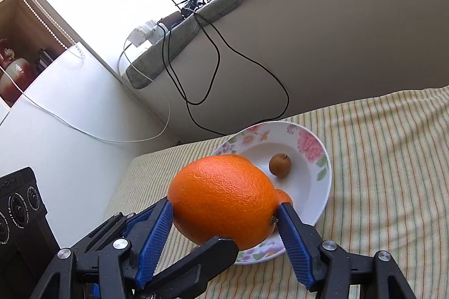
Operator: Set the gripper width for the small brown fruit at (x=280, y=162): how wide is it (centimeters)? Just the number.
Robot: 2.5
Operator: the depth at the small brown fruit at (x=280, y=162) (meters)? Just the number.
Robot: 0.219
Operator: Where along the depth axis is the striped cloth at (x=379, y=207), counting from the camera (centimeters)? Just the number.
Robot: 14.3
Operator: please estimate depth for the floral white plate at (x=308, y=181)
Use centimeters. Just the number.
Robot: 19.4
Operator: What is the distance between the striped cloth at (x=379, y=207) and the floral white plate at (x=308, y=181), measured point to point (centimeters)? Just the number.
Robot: 8.1
